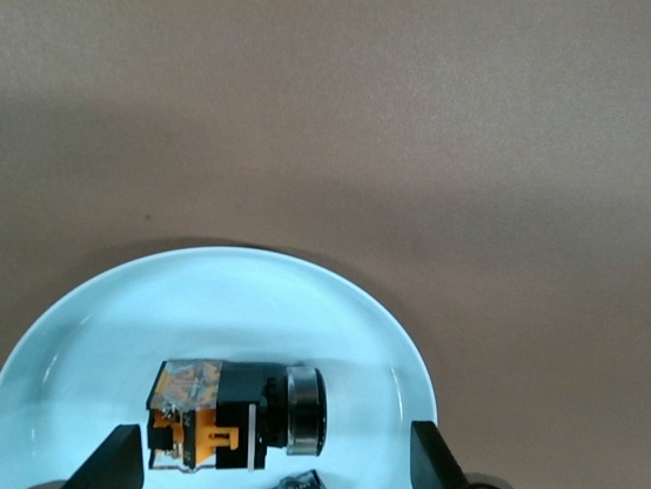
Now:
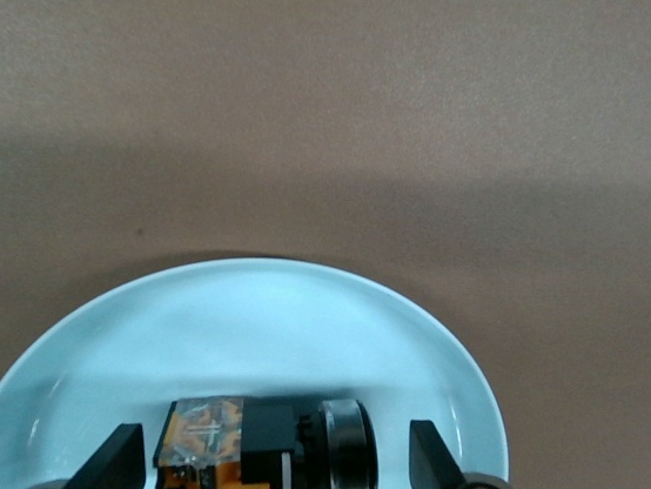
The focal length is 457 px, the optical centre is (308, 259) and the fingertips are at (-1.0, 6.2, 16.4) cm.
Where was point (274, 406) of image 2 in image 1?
[247, 369]
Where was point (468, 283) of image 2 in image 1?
[418, 281]
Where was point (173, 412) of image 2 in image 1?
[163, 369]
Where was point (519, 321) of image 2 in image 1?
[459, 317]
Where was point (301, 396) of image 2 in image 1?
[270, 363]
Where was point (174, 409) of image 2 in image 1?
[164, 367]
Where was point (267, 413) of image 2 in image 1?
[241, 374]
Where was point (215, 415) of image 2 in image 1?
[198, 373]
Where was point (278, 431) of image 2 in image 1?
[248, 388]
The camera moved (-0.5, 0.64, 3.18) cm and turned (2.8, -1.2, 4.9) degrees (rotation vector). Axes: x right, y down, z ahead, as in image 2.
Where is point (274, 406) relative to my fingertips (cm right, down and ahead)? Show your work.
In image 1: (247, 369)
Lens distortion: small
With the camera's turn undone = (247, 369) rotated by (-2.8, 1.2, -4.9) degrees = (267, 397)
Disparity in y = 397 - 406 = -9 px, too small to triangulate
Estimated depth ≈ 15.6 cm
Right of the camera = (x - centre x) * depth / focal length = (274 - 308) * 15.6 / 457 = -1.2 cm
Down from the camera = (y - centre y) * depth / focal length = (406 - 259) * 15.6 / 457 = 5.0 cm
From the fingertips = (right, down, depth) - fingertips = (-1.2, 5.0, 15.6) - (-1.0, 6.2, 16.4) = (-0.2, -1.2, -0.8) cm
Between the fingers? maybe
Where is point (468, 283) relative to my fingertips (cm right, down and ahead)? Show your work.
In image 1: (418, 281)
Lens distortion: small
With the camera's turn undone = (418, 281) rotated by (-2.8, 1.2, -4.9) degrees = (431, 294)
Disparity in x = 431 - 468 = -37 px
Pixels from centre = 431 - 308 = 123 px
Depth = (focal length * move right - pixels from centre * move ahead) / disparity = (457 * (-0.5) - 123 * 3.18) / (-37) = (-228.5 - 391.14) / (-37) = -619.64 / (-37) = 16.7 cm
Right of the camera = (x - centre x) * depth / focal length = (468 - 308) * 16.7 / 457 = 5.8 cm
Down from the camera = (y - centre y) * depth / focal length = (283 - 259) * 16.7 / 457 = 0.9 cm
From the fingertips = (right, down, depth) - fingertips = (5.8, 0.9, 16.7) - (-1.0, 6.2, 16.4) = (6.8, -5.3, 0.3) cm
Between the fingers? no
